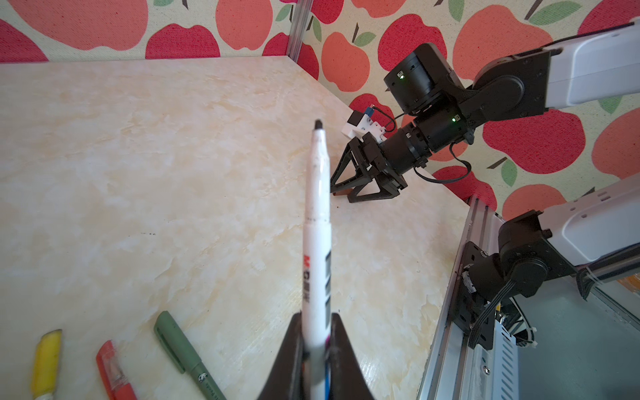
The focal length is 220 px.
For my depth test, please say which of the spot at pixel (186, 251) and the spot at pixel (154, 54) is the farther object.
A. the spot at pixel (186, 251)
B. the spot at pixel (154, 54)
B.
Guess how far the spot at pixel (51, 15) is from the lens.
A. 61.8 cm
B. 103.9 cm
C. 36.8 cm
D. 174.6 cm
C.
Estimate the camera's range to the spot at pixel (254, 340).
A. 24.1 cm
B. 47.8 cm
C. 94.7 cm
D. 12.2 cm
A.
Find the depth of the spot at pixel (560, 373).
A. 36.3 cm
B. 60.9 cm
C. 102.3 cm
A.
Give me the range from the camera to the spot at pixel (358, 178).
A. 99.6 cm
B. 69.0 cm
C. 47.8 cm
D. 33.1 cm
D.
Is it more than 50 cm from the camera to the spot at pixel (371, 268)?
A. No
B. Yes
A.
